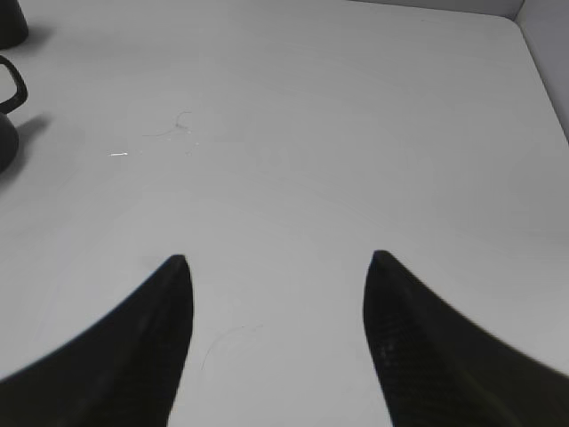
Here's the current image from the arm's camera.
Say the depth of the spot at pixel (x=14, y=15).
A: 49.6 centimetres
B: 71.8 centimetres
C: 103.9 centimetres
A
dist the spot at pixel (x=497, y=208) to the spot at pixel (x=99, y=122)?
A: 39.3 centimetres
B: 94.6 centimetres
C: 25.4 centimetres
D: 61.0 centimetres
A
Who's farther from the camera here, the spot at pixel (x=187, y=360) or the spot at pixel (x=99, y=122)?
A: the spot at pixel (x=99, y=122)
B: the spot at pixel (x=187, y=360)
A
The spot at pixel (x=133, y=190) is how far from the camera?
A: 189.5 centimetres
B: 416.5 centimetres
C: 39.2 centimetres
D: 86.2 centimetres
C
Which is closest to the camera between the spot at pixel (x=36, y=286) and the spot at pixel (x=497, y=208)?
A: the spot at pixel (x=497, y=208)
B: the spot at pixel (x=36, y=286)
B
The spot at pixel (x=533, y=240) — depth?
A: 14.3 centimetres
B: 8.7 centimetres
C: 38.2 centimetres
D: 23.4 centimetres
C
